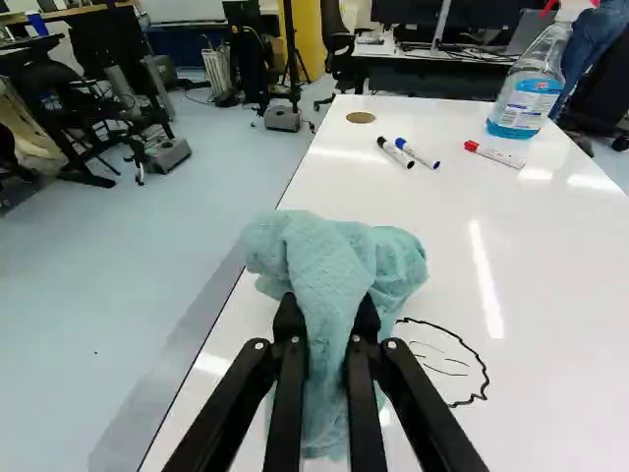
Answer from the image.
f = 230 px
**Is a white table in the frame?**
yes

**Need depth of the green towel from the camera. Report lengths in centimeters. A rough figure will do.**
15 cm

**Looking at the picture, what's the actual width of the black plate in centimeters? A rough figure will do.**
The camera can't see the black plate from here.

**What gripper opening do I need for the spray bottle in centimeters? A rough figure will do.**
11 cm

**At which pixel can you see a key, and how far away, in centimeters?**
This photo doesn't show any key.

